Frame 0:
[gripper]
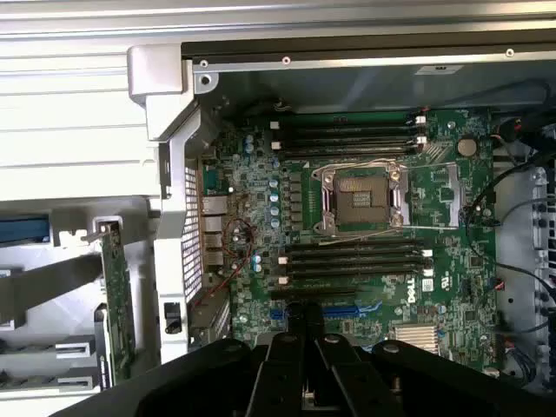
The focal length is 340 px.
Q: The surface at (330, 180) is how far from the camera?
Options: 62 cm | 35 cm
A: 35 cm
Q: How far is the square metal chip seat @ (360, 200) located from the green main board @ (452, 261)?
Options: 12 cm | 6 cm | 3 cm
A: 12 cm
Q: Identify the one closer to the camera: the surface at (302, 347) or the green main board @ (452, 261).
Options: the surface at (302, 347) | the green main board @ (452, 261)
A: the surface at (302, 347)
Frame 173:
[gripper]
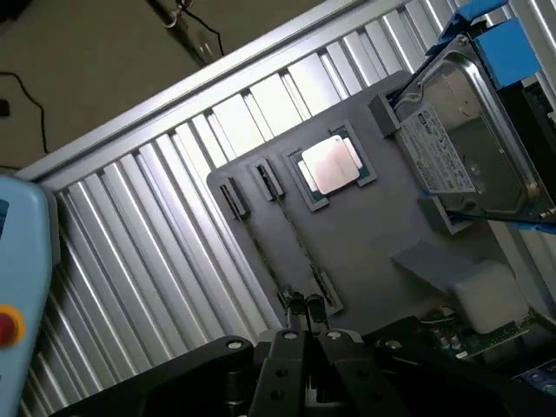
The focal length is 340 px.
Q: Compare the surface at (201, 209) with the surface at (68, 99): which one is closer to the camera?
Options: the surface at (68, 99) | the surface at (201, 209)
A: the surface at (201, 209)
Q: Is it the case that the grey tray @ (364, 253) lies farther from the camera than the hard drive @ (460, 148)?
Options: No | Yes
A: Yes
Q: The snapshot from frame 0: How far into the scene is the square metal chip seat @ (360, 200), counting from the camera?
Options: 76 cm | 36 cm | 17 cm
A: 36 cm
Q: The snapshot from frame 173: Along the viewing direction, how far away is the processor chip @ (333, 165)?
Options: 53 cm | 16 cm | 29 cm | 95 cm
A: 29 cm
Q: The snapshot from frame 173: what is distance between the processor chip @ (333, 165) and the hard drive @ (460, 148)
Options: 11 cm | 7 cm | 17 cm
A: 11 cm
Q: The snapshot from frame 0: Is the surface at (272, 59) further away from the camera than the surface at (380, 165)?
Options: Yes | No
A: No
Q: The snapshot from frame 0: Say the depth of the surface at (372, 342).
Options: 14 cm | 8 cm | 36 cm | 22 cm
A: 36 cm
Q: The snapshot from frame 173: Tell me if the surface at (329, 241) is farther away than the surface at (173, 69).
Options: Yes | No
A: No
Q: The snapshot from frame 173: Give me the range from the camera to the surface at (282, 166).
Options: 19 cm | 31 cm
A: 31 cm
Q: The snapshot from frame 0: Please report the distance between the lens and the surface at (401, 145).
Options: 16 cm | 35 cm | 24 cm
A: 35 cm
